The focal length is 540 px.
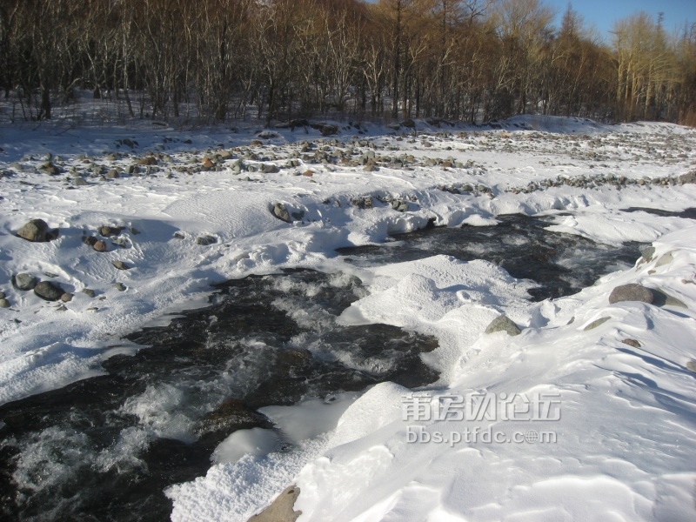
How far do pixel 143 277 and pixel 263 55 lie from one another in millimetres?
9963

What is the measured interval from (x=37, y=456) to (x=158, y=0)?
1266 centimetres

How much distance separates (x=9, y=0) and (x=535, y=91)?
68.6ft

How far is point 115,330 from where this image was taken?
4.22 metres

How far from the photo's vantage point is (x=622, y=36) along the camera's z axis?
101 feet

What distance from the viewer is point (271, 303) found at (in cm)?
495

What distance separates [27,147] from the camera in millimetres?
8133

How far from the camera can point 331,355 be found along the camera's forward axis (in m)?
4.04

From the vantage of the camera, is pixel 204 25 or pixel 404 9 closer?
pixel 204 25

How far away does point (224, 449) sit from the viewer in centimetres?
295

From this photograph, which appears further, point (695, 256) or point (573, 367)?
point (695, 256)

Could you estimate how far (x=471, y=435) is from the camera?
2234 millimetres

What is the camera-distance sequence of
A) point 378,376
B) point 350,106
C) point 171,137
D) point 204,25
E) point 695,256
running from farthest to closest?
point 350,106, point 204,25, point 171,137, point 695,256, point 378,376

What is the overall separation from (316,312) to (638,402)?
115 inches

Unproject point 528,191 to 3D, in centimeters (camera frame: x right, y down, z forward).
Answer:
(313, -120, 930)

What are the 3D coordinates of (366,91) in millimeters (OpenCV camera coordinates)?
(708, -6404, 20312)

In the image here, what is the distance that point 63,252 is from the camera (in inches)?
196

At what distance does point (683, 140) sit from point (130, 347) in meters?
21.9

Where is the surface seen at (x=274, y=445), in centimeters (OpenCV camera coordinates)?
(-41, 103, 299)

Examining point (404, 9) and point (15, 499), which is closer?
point (15, 499)

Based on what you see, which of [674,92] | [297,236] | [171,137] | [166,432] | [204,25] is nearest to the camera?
[166,432]

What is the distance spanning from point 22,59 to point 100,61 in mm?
2633

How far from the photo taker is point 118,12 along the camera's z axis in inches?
496
